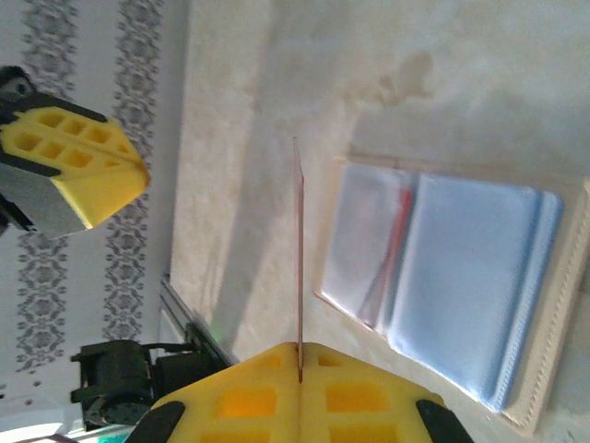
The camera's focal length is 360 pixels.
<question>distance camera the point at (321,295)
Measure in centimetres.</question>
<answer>approx. 27.0cm</answer>
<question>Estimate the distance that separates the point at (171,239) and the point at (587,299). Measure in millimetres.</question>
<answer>approx. 698mm</answer>
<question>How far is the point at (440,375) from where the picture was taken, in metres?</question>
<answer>approx. 0.178m</answer>
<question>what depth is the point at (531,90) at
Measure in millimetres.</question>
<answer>approx. 152mm</answer>
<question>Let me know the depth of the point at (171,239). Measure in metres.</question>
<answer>approx. 0.732m</answer>
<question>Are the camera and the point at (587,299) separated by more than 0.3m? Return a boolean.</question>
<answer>false</answer>
